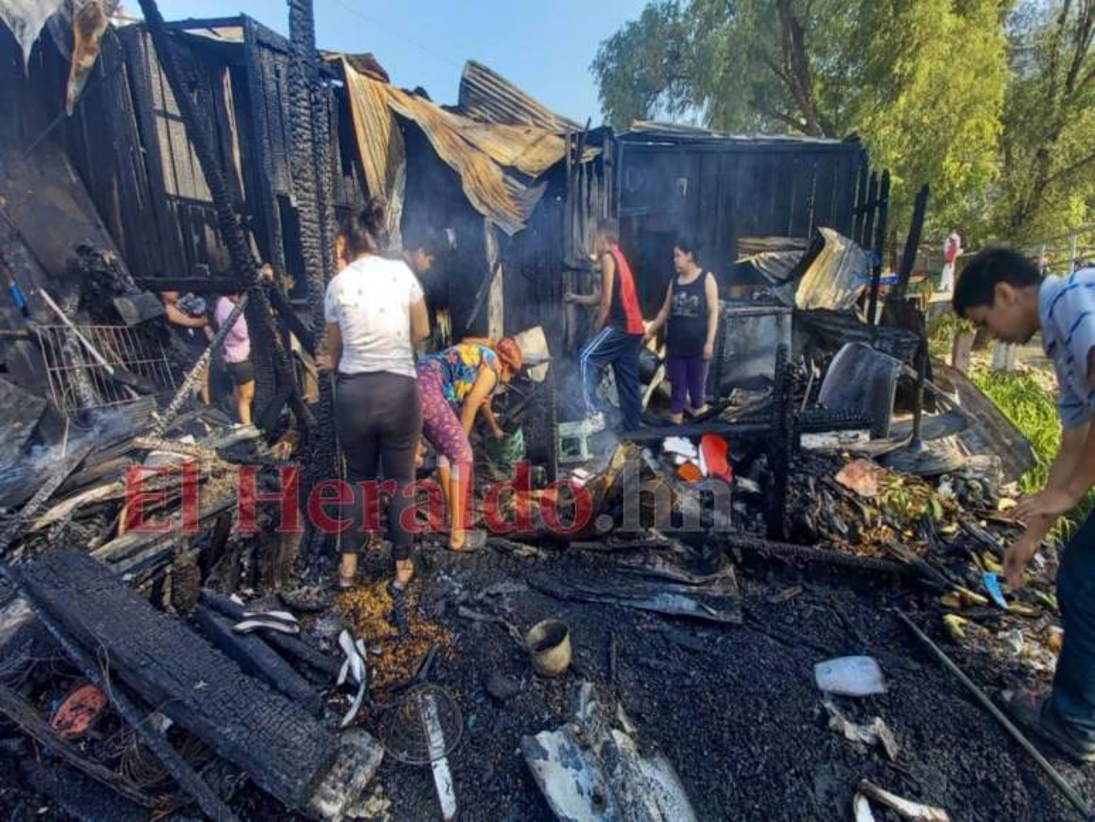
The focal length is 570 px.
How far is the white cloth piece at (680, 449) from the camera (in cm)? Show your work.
Edges: (661, 444), (698, 451)
True size ≈ 31.2 cm
Apparent size = sqrt((698 - 661)^2 + (451 - 444)^2) = 38 px
Distance = focal length * true size / apparent size = 570 * 31.2 / 38 = 468.0 cm
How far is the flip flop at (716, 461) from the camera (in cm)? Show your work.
Edges: (714, 432), (722, 480)
True size ≈ 39.8 cm
Apparent size = sqrt((722 - 714)^2 + (480 - 432)^2) = 49 px
Distance = focal length * true size / apparent size = 570 * 39.8 / 49 = 463.0 cm
